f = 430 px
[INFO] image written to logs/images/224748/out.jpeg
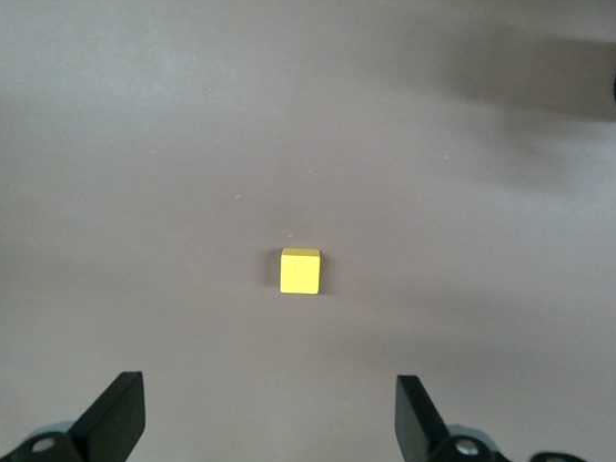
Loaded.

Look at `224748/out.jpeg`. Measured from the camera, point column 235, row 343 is 63 cm away.
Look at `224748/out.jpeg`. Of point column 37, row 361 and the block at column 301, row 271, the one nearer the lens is the block at column 301, row 271.
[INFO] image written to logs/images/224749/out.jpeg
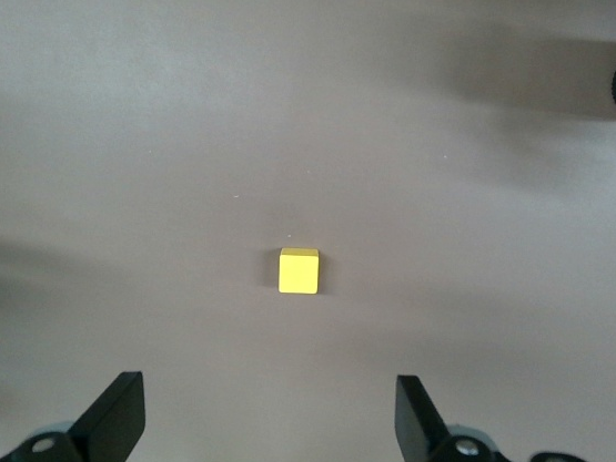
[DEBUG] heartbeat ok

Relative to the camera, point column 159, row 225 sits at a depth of 60 cm.
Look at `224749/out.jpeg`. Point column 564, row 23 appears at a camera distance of 55 cm.
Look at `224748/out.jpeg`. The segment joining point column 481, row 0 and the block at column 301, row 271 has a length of 42 cm.
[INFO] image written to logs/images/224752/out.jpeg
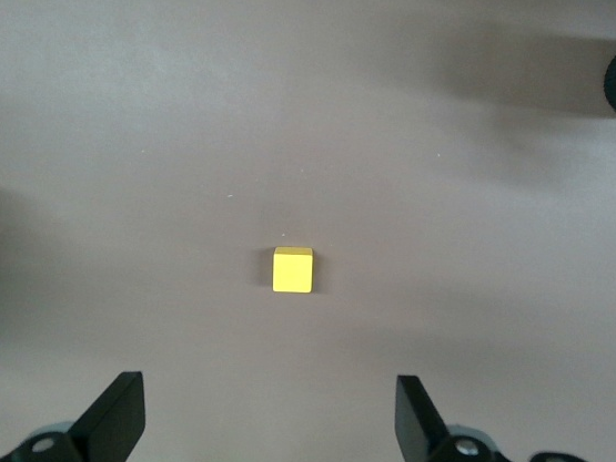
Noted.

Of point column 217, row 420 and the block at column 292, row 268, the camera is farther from point column 217, row 420.
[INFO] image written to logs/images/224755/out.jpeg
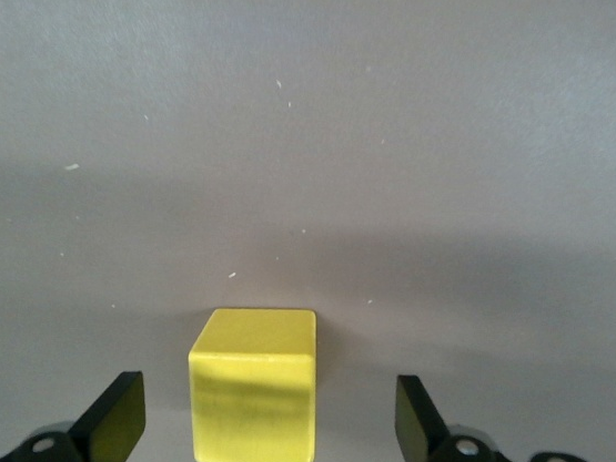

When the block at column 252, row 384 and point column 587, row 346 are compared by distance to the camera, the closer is the block at column 252, row 384.
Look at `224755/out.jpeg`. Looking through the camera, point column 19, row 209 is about 21 cm away.
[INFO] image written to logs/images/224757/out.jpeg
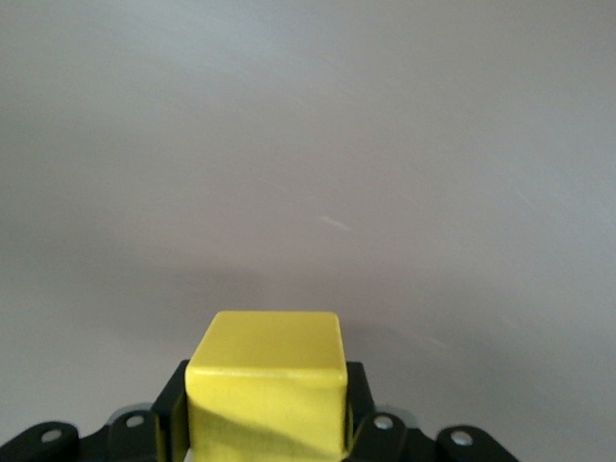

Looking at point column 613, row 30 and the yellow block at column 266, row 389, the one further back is point column 613, row 30.
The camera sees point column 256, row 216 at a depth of 24 cm.
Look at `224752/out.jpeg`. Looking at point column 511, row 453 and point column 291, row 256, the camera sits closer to point column 291, row 256.
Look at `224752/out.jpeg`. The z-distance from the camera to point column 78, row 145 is 58 cm.
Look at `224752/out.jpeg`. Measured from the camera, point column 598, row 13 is 55 cm away.
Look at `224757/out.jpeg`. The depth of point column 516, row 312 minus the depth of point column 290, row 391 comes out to 11 cm.
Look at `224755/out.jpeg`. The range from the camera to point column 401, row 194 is 20 cm.
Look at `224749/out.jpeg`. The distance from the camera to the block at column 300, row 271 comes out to 55 cm.
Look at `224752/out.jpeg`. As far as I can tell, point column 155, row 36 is 55 cm from the camera.
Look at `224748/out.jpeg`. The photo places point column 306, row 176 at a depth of 58 cm.
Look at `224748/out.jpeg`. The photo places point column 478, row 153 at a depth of 58 cm.
